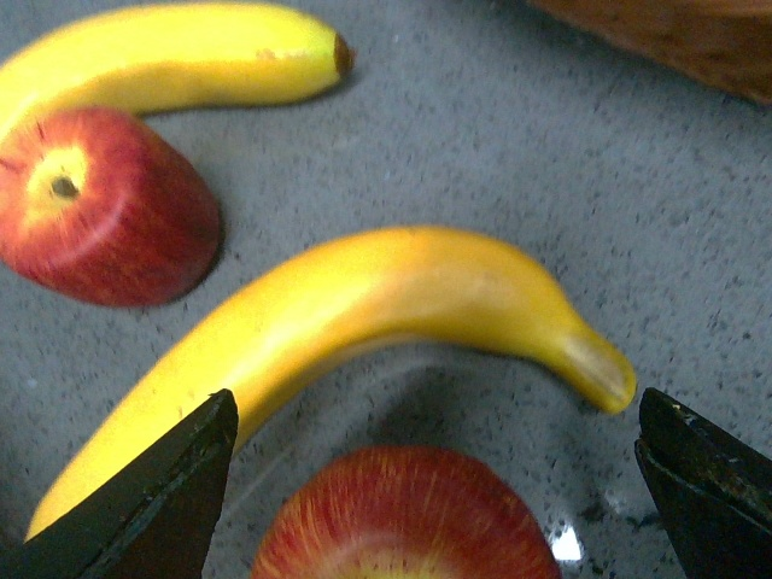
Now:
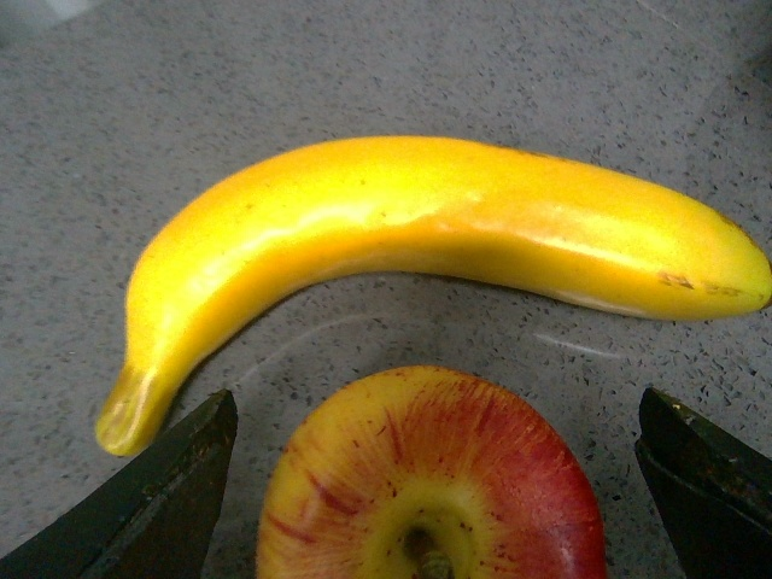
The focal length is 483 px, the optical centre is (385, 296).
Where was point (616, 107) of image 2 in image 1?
out of view
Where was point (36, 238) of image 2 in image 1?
out of view
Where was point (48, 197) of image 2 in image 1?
out of view
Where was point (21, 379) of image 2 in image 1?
out of view
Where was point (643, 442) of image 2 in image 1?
on the gripper
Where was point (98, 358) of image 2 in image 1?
out of view
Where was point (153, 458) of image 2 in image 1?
on the gripper
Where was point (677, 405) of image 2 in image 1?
on the gripper
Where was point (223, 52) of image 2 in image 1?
out of view
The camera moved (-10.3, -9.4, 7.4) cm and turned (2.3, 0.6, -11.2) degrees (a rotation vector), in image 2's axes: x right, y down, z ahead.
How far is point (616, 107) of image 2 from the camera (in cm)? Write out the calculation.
Same point in image 1: out of view, so can't triangulate
Depth by eye ≈ 18.9 cm
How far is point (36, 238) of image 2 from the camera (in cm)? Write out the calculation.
Same point in image 1: out of view, so can't triangulate
Depth by eye ≈ 19.0 cm
